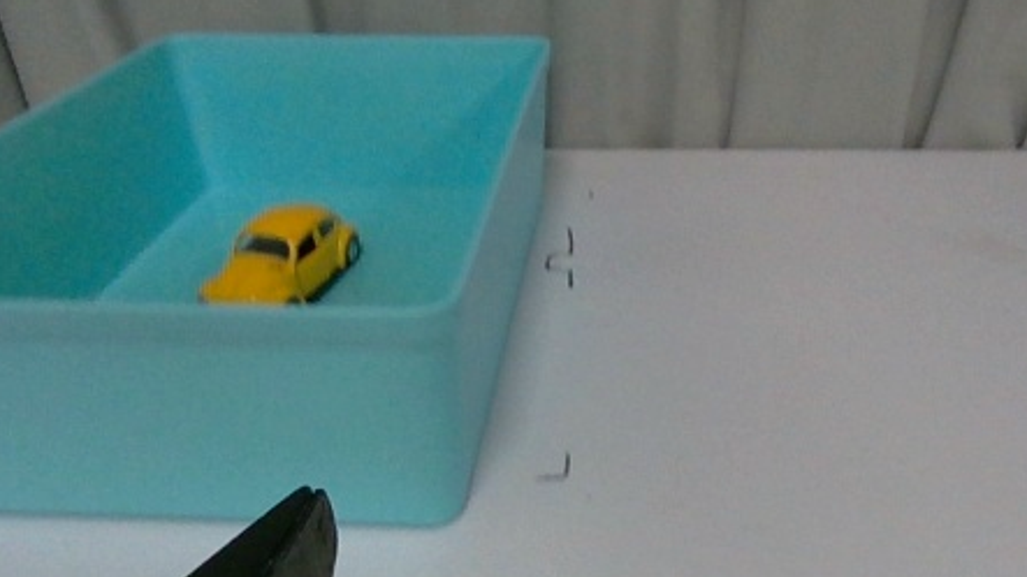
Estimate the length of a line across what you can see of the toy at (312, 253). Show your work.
True size ≈ 7.3 cm
Edges: (230, 253), (360, 253)
Size in the image = 360 − 230 = 130 px
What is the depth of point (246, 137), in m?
0.60
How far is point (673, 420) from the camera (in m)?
0.42
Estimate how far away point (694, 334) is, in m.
0.48
